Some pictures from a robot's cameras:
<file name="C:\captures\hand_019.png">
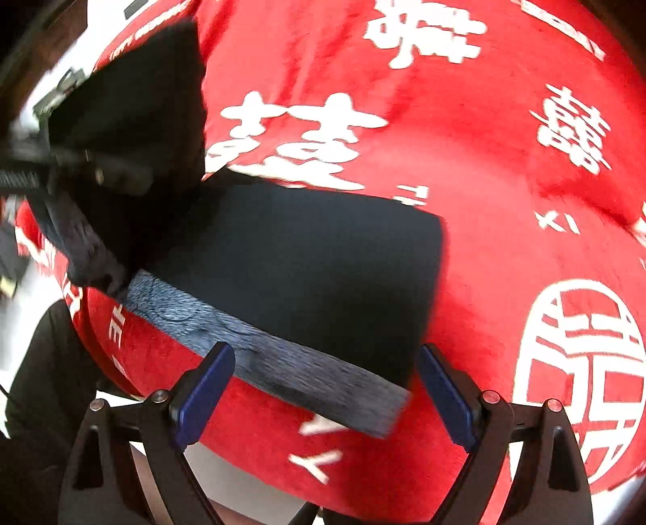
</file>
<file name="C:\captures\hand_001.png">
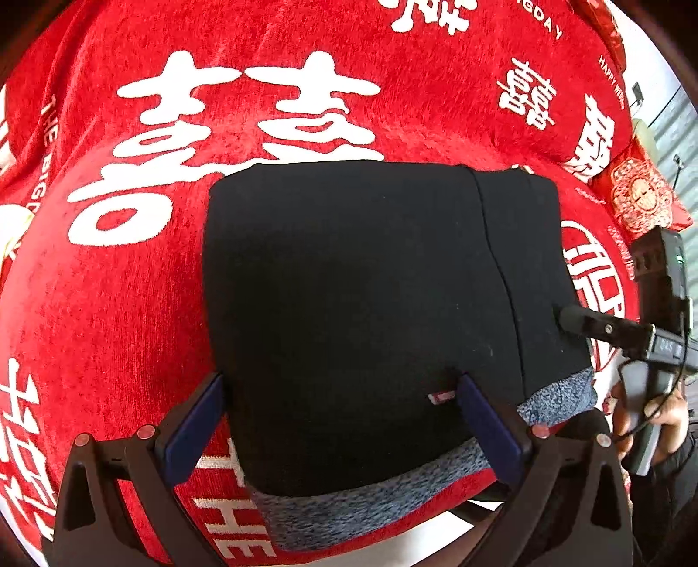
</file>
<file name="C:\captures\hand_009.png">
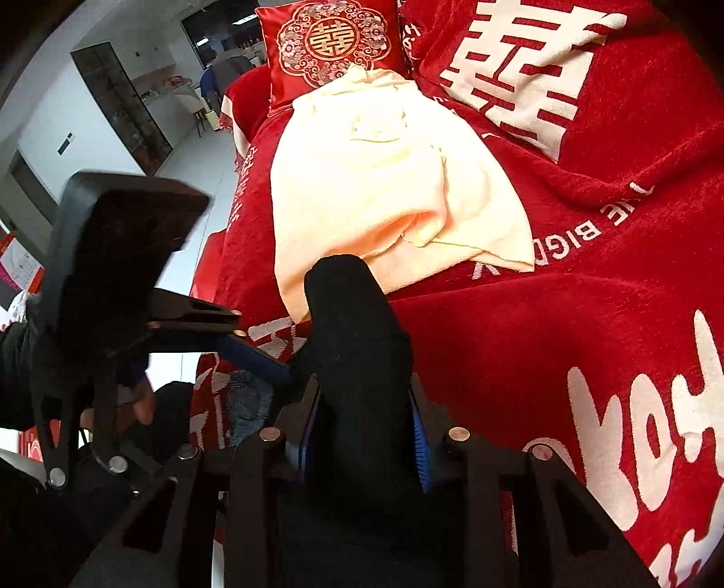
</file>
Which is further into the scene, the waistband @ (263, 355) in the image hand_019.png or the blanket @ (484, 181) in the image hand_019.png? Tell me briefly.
My answer is the blanket.
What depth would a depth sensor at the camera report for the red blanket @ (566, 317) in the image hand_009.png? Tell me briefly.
Close to 20.8 cm.
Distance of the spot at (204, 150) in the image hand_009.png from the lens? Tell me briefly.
233.7 cm from the camera.
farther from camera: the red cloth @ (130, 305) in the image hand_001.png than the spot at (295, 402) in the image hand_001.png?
yes
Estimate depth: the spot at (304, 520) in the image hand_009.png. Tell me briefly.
7.4 cm or so.
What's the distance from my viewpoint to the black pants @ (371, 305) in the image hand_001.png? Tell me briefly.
I'd estimate 11.8 cm.
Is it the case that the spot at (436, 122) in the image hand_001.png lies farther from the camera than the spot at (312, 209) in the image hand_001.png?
yes
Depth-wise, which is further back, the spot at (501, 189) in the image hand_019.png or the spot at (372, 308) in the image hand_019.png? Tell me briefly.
The spot at (501, 189) in the image hand_019.png, it's more distant.
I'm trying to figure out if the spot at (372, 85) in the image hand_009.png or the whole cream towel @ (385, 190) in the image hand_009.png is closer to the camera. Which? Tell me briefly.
The whole cream towel @ (385, 190) in the image hand_009.png is closer to the camera.
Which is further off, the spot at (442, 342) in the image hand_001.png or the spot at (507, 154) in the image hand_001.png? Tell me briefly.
The spot at (507, 154) in the image hand_001.png sits farther back.
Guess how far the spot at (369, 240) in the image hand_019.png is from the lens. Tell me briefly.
Roughly 19.0 cm.
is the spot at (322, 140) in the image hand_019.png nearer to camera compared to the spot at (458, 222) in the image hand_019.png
no
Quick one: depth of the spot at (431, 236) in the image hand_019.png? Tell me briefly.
Close to 18.7 cm.
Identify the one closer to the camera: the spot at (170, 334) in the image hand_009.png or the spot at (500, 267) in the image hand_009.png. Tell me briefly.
The spot at (170, 334) in the image hand_009.png sits closer.
